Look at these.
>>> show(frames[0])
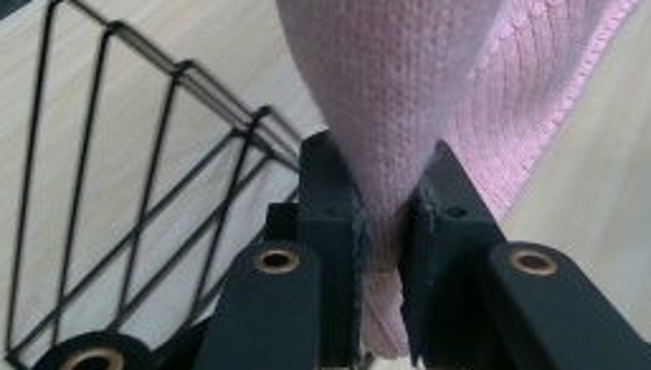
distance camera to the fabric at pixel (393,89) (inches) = 3
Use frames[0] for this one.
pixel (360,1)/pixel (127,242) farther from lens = pixel (127,242)
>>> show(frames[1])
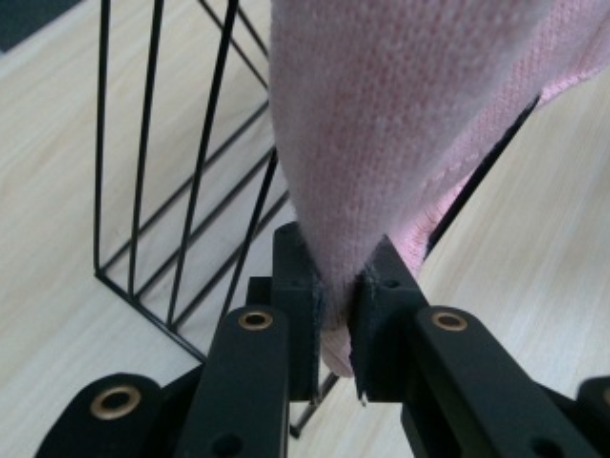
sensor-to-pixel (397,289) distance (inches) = 3
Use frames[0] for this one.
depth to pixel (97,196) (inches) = 14
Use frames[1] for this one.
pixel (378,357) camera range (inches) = 3
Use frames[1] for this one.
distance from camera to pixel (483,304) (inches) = 11
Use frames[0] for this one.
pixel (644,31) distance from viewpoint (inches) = 19
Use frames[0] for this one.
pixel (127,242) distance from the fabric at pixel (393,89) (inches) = 12
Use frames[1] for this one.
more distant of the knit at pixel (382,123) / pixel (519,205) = pixel (519,205)
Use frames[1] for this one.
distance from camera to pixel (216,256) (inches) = 11
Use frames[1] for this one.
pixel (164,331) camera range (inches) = 10
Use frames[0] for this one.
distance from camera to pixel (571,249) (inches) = 14
